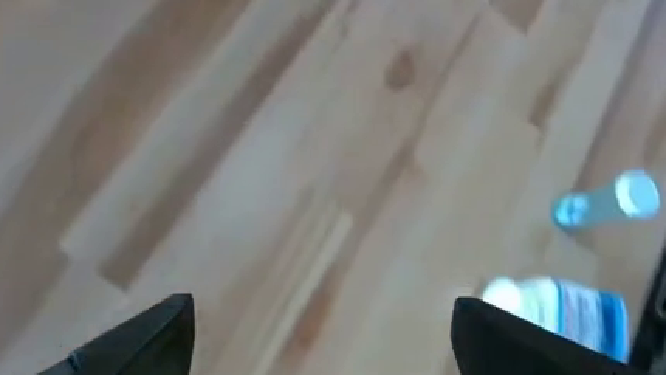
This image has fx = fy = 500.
**Question:** my fingertips and the white cap @ (637, 192): how far apart? (in cm) Roughly is fine.
**Answer:** 29 cm.

